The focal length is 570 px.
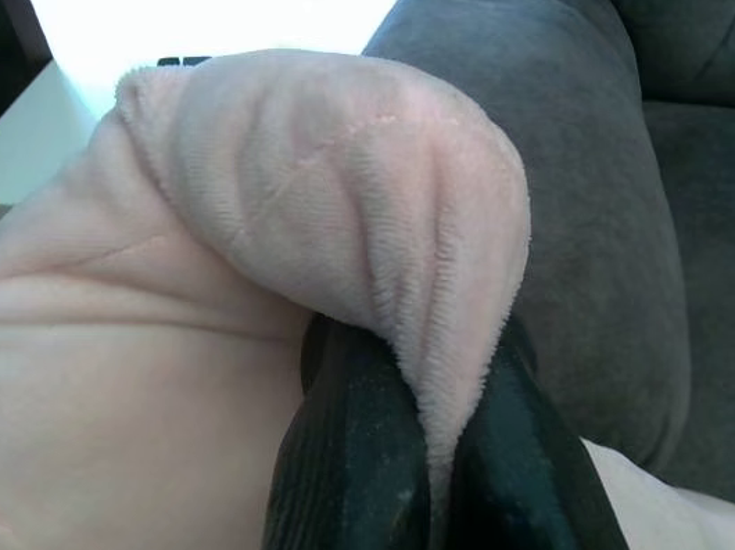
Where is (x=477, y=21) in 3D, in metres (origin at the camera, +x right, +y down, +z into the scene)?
(0.085, -0.195, 0.427)

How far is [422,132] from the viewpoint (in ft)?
0.219

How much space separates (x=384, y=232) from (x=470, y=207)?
10mm

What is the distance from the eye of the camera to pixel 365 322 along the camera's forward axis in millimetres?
69

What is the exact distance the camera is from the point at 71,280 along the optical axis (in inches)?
3.90

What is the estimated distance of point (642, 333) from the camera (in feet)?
0.922

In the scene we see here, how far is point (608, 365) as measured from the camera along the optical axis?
267 mm

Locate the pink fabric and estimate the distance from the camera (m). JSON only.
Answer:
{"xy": [339, 197], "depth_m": 0.068}

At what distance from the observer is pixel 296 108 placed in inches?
3.02

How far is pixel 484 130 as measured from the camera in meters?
0.070

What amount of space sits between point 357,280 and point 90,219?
0.057 m

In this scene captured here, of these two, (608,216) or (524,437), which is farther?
(608,216)

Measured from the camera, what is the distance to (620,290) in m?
0.283

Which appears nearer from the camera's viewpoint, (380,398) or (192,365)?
(380,398)

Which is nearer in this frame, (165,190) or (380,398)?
(380,398)

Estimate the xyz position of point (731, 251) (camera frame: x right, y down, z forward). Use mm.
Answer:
(297, -19, 450)

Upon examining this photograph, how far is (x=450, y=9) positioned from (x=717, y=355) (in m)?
0.331

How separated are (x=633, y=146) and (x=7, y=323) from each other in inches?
15.44
